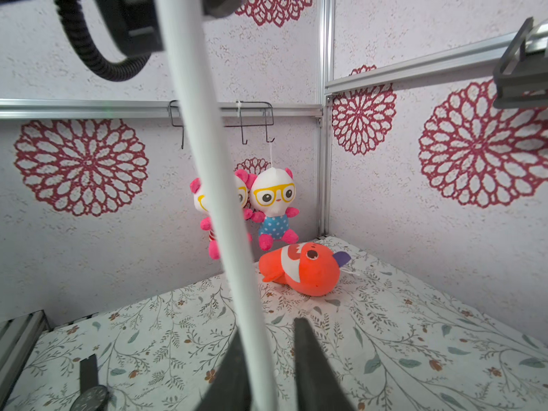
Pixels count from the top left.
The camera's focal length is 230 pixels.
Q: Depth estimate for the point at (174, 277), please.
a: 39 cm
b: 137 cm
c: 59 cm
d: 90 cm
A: c: 59 cm
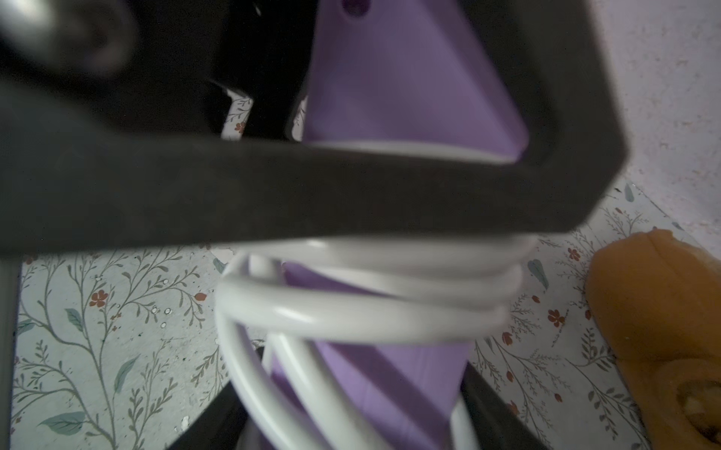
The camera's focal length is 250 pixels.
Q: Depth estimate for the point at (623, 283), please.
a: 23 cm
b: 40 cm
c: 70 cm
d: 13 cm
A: a: 23 cm
